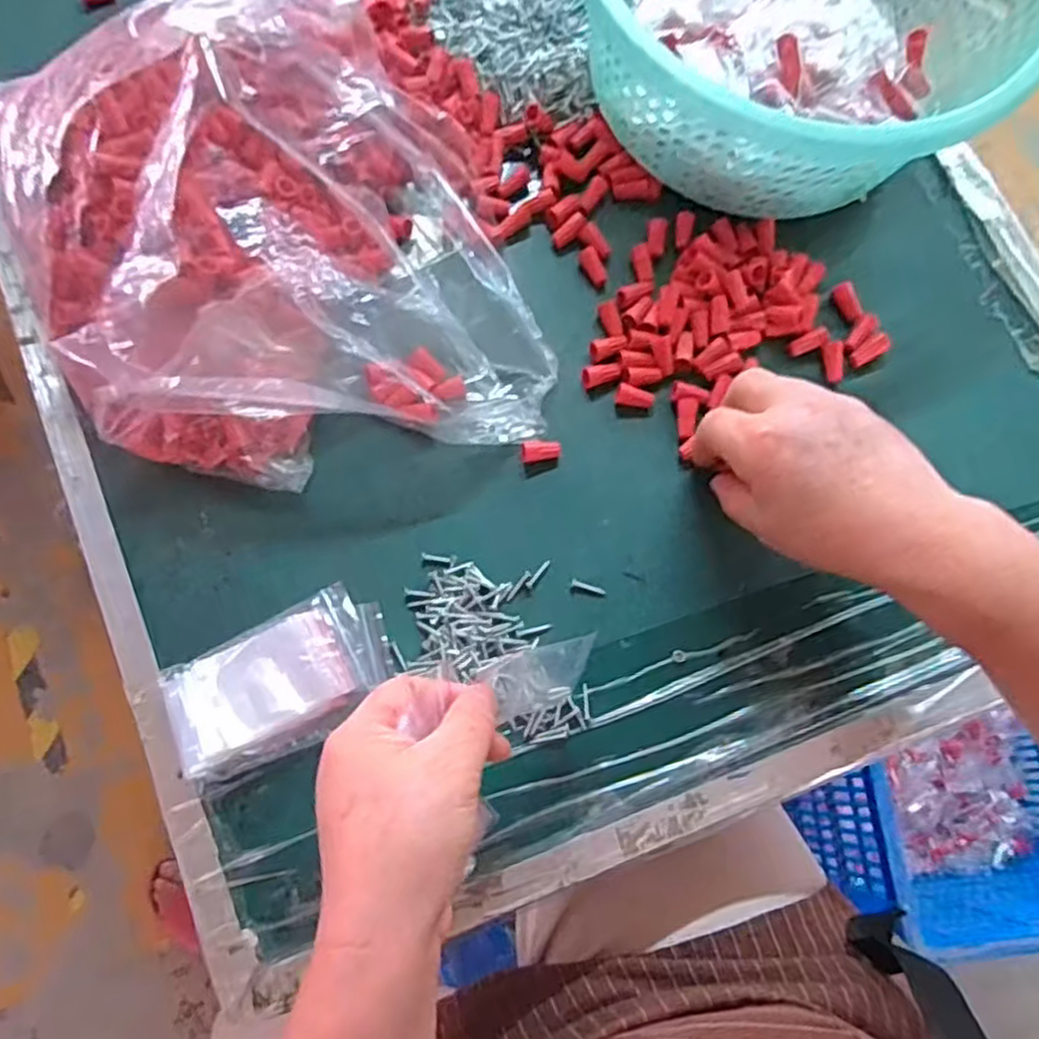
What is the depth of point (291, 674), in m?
0.396
